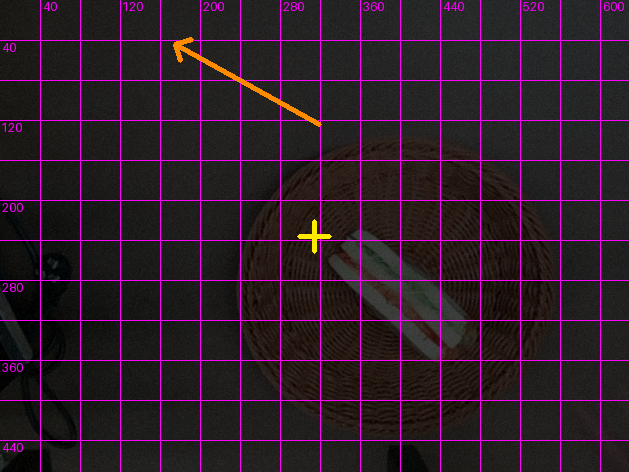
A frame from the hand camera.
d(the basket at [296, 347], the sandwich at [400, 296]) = 0.147 m
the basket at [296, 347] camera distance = 0.588 m
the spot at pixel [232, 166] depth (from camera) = 0.563 m
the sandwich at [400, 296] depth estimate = 0.492 m
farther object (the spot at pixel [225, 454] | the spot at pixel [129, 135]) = the spot at pixel [225, 454]
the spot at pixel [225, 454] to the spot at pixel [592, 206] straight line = 0.473 m
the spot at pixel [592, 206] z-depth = 0.573 m
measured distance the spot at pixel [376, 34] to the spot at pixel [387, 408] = 0.363 m
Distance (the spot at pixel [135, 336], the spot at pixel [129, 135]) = 0.213 m
